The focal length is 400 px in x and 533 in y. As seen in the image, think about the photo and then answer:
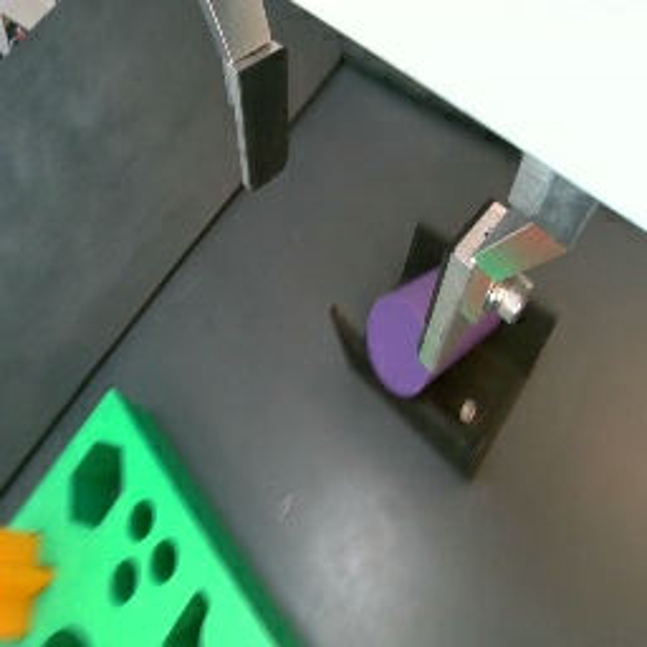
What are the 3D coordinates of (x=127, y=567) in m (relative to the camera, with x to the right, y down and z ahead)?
(-0.141, 0.136, 0.295)

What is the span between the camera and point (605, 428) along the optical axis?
0.279 metres

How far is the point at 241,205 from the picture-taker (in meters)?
0.446

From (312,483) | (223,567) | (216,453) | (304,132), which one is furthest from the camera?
(304,132)

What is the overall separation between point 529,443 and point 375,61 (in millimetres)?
347

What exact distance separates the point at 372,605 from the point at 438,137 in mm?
333

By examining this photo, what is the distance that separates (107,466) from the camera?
34.8cm

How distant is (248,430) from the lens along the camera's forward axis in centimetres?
35.0

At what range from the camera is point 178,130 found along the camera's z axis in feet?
1.374

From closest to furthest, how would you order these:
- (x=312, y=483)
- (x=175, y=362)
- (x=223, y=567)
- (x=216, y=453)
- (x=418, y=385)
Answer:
(x=418, y=385)
(x=223, y=567)
(x=312, y=483)
(x=216, y=453)
(x=175, y=362)

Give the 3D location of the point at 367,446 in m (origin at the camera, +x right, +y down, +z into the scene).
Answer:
(0.042, 0.072, 0.319)

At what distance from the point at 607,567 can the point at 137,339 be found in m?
0.425

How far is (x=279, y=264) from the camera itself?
0.405 meters

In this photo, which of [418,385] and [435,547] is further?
[435,547]

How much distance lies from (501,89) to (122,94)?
42.6 centimetres

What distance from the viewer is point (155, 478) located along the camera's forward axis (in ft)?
0.990

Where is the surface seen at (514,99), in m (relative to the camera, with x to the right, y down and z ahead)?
(0.034, -0.030, 0.068)

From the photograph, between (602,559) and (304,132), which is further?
(304,132)

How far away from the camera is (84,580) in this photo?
288mm

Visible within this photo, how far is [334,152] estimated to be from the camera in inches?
17.20

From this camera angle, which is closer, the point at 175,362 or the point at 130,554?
the point at 130,554

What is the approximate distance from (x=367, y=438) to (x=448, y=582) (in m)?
0.095

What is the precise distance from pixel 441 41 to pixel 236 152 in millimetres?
400
